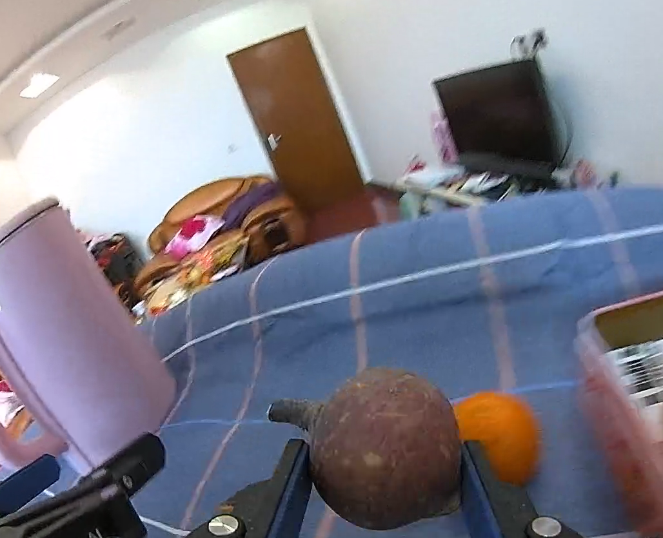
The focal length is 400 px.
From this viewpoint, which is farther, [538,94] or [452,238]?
[538,94]

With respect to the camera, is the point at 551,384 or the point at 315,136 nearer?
the point at 551,384

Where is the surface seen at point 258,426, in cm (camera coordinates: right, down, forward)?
(-5.0, 10.1, 24.3)

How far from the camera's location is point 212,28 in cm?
362.2

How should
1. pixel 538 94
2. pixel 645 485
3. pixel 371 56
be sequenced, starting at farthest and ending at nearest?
pixel 371 56 > pixel 538 94 > pixel 645 485

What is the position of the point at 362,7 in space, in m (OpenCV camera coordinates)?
(0.157, -2.024, 2.543)

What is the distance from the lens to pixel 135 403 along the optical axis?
0.291m

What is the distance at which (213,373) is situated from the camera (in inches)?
12.76

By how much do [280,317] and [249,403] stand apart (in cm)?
6.9

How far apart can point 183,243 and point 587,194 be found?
11.011ft

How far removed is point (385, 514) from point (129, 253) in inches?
167.48

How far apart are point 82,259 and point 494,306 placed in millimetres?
315

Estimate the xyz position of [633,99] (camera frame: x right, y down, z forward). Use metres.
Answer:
(0.917, -0.613, 0.920)

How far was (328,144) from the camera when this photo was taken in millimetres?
4193

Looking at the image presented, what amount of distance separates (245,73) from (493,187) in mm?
3310

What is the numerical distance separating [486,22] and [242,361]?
1.821 metres

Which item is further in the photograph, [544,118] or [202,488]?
[544,118]

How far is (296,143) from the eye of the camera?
4.127 m

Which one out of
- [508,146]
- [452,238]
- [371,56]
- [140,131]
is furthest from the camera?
[140,131]

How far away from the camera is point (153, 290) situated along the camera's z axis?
2370mm

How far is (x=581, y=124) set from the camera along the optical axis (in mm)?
1209

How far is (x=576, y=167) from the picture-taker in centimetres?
119.2

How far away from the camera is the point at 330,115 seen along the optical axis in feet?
13.482
